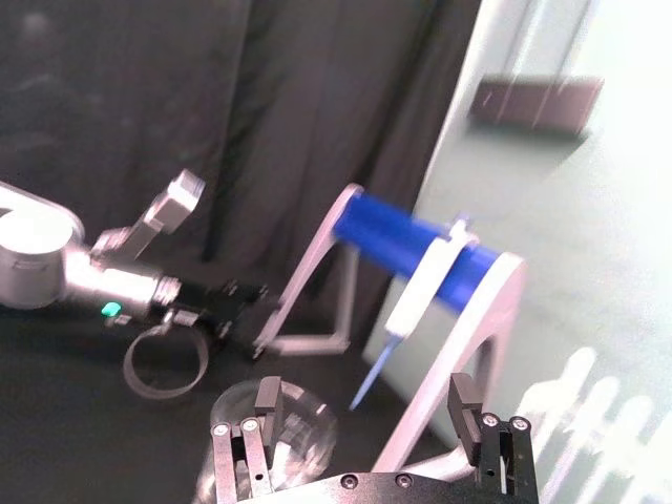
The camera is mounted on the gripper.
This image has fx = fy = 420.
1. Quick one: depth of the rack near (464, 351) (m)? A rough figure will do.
0.39
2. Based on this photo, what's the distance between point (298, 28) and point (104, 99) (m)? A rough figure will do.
0.39
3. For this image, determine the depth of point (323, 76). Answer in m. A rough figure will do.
0.87
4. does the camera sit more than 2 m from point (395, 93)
no
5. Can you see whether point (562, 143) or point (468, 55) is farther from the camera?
point (468, 55)
